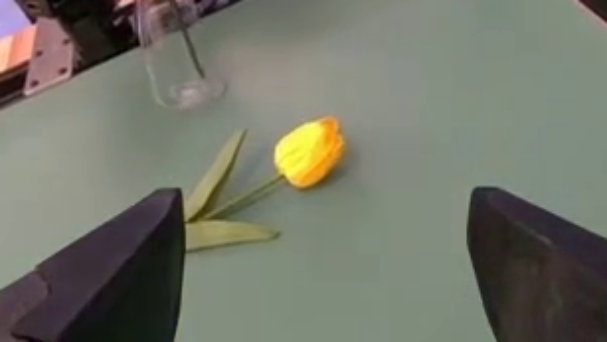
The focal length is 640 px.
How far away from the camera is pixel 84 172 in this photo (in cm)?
49.0

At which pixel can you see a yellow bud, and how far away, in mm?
(307, 151), 397 mm

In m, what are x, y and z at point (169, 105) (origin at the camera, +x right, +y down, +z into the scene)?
(-0.108, -0.053, 0.508)

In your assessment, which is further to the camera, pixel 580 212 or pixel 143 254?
pixel 580 212

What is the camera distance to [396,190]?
0.39 metres

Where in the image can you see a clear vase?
[171,54]

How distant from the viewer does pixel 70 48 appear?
1.962ft

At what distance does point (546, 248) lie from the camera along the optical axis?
3.32 inches

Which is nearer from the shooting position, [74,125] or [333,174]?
[333,174]

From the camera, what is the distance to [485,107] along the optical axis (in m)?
0.41

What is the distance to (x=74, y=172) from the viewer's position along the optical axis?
49.5 centimetres

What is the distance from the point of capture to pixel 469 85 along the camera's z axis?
0.42 metres

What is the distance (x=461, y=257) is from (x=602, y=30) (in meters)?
0.19

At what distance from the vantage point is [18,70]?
0.62 m

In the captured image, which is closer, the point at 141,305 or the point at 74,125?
the point at 141,305

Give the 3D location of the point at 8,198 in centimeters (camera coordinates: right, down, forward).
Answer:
(-23.3, 2.2, 49.7)

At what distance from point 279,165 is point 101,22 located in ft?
0.83

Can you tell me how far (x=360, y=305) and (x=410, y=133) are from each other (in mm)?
121

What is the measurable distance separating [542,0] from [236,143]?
0.24m
